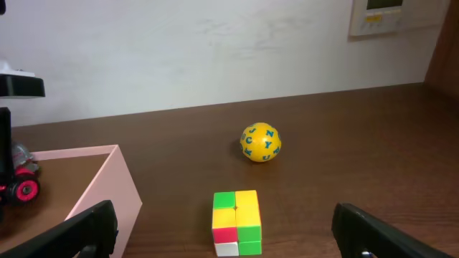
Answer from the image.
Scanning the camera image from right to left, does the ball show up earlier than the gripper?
yes
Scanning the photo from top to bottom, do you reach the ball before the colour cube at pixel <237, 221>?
yes
